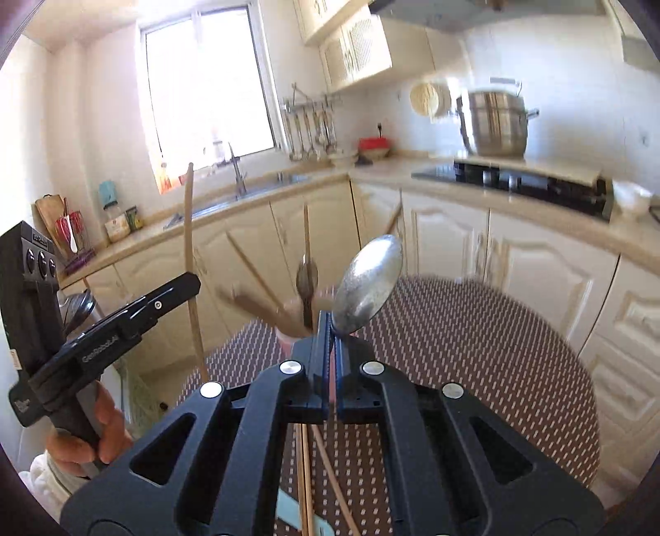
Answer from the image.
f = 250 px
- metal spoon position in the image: 367,284
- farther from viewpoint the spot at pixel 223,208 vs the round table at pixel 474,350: spot at pixel 223,208
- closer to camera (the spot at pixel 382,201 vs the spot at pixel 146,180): spot at pixel 382,201
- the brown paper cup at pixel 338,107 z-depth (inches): brown paper cup not visible
